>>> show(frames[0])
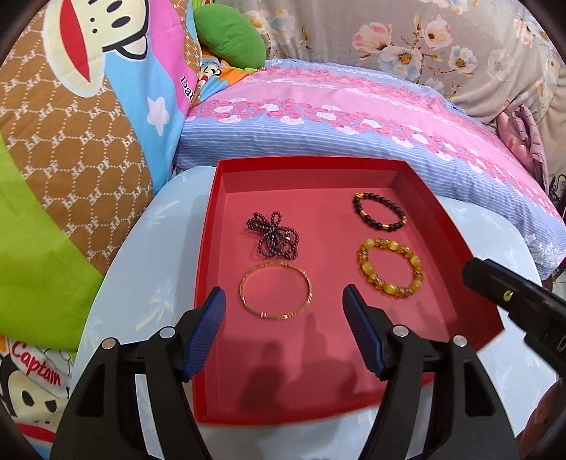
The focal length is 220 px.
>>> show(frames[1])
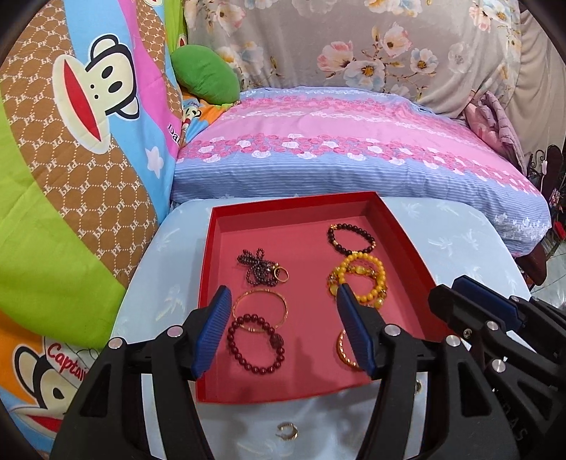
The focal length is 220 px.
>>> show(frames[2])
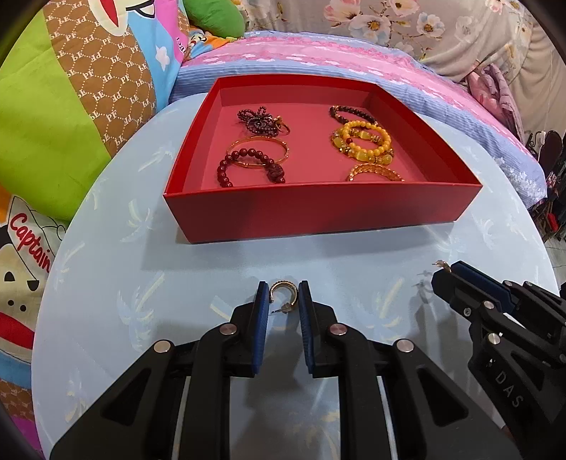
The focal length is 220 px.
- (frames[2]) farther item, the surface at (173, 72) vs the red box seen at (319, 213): The surface at (173, 72).
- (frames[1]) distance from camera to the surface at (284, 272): 27cm.
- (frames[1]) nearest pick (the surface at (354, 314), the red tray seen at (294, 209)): The surface at (354, 314).
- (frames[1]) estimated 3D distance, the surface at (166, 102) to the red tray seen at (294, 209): 42cm.
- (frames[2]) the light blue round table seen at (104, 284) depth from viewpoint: 12cm.
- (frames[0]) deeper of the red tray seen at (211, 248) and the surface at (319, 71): The surface at (319, 71).
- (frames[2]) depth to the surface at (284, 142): 22cm.
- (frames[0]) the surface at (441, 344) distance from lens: 6cm.
